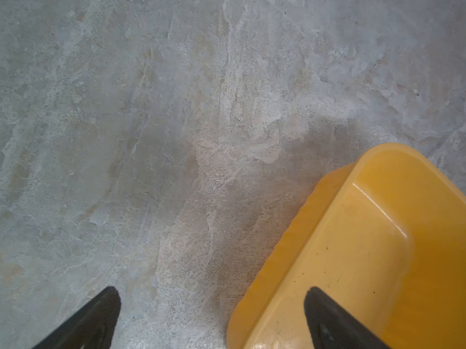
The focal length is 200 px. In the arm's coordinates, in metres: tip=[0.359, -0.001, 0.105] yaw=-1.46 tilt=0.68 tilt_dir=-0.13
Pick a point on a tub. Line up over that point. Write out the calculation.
Tub: at (388, 151)
Where the gripper would land: (195, 258)
Offset right in the picture ~ 0.163 m
Offset up in the picture ~ 0.088 m
Picture right, in the arm's axes = (cos(yaw), sin(yaw)) = (cos(-1.46), sin(-1.46)) = (0.111, -0.994)
Picture up, in the arm's axes = (-sin(yaw), cos(yaw)) = (0.994, 0.111)
Move = offset right * picture right + offset up * picture up = 0.163 * (0.111, -0.994) + 0.088 * (0.994, 0.111) = (0.106, -0.152) m
Target = tip + move = (0.359, -0.001) + (0.106, -0.152) = (0.465, -0.153) m
Distance to move = sqrt(0.106**2 + (-0.152)**2) = 0.185 m
Already lined up (within 0.02 m)? 0.185 >= 0.02, so no
